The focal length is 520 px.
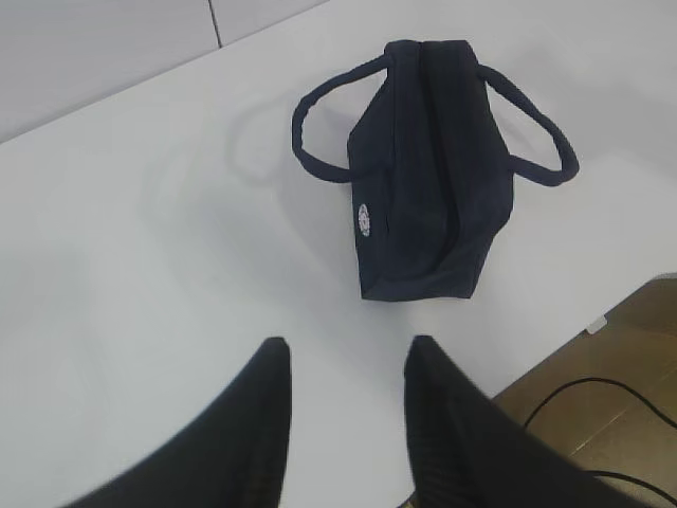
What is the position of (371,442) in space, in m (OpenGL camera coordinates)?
(0.031, -0.194, -0.491)

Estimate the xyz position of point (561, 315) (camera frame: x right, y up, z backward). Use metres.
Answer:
(0.234, -0.084, -0.550)

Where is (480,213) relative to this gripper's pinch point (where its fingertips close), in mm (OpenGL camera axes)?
(113, 50, -303)

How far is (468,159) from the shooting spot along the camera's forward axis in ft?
1.403

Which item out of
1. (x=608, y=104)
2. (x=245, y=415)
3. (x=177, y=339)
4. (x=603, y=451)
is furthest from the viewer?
(x=603, y=451)

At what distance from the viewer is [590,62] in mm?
705

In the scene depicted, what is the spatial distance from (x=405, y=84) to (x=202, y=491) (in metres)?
0.434

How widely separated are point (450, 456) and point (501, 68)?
0.700 meters

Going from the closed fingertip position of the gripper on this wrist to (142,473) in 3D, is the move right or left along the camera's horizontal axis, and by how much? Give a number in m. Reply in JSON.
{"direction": "left", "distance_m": 0.028}

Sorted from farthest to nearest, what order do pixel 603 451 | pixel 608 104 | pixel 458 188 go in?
pixel 603 451
pixel 608 104
pixel 458 188

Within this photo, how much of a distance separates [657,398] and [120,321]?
49.67 inches

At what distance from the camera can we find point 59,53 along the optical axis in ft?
1.981

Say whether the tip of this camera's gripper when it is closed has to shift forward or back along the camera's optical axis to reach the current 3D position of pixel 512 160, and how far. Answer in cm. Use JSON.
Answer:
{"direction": "forward", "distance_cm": 34.2}

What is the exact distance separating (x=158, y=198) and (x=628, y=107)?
0.597 meters

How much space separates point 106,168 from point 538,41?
590 millimetres

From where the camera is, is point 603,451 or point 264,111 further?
point 603,451

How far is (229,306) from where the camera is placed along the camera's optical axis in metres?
0.548

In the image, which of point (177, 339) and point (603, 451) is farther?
point (603, 451)

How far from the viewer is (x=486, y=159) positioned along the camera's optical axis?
43.4 cm

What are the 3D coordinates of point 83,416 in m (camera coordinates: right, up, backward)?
(-0.242, -0.171, -0.498)

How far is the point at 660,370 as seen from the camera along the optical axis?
4.229 feet

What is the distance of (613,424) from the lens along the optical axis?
1234 mm

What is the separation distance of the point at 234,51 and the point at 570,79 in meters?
0.448

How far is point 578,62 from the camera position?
705 millimetres

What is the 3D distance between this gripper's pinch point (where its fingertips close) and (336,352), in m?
0.418

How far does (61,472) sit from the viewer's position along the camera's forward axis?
1.560ft

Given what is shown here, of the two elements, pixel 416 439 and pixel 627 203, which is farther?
pixel 627 203
